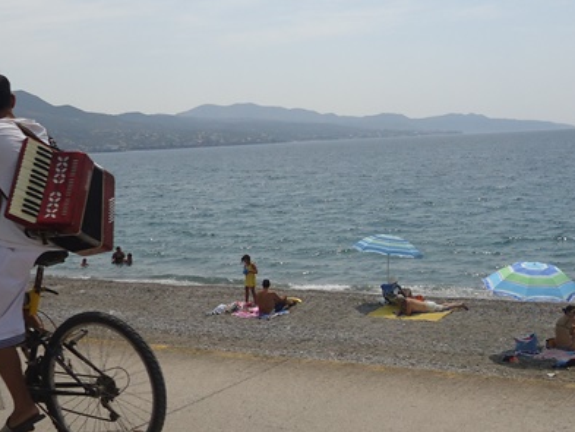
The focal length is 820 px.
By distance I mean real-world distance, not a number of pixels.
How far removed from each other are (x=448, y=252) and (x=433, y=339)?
19.2m

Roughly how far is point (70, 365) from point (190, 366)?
7.04 ft

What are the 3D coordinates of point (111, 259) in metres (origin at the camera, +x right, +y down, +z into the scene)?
(-6.97, 1.76, 32.76)

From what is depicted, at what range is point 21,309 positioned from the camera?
4.07 meters

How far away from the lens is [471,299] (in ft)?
60.3

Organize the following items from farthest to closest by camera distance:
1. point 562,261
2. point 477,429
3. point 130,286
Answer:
point 562,261
point 130,286
point 477,429

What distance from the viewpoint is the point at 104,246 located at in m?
4.01

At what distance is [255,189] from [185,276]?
166ft

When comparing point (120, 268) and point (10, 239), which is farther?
point (120, 268)

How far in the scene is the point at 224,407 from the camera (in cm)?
507

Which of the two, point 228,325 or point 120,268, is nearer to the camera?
point 228,325

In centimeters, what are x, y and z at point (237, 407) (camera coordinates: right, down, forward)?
(-31, 119, 505)

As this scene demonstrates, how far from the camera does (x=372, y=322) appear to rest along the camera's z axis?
14.8m

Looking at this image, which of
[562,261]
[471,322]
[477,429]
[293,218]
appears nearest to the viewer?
[477,429]

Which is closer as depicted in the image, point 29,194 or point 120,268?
point 29,194

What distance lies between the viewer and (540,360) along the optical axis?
36.4 ft

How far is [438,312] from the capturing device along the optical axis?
15.7 meters

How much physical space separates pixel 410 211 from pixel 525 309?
34.3m

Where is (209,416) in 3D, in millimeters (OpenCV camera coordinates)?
(-464, 1204, 4910)

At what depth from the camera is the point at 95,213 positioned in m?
3.90

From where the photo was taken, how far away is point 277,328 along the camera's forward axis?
14.3m

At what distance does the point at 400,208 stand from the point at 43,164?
4986cm

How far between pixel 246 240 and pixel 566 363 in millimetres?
27835
